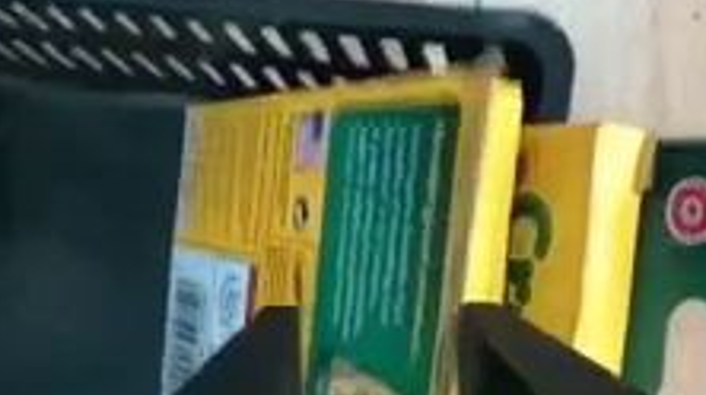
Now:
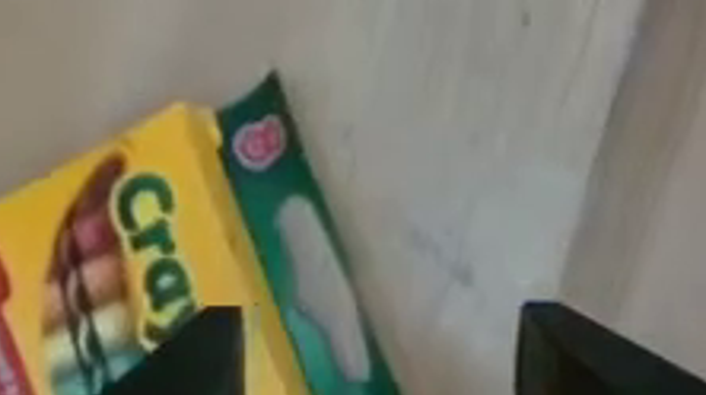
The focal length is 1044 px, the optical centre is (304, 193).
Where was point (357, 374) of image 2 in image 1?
out of view
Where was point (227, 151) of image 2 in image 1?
out of view
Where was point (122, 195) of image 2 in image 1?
out of view
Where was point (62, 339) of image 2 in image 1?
out of view
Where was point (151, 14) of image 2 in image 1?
out of view
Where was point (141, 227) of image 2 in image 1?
out of view
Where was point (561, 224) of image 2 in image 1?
out of view
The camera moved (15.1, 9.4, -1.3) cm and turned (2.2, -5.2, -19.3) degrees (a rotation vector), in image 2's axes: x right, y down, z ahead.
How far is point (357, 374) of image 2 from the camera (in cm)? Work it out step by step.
In image 1: out of view, so can't triangulate
Estimated depth ~ 15.7 cm
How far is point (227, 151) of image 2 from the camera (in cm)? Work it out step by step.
In image 1: out of view, so can't triangulate
Estimated depth ~ 17.1 cm
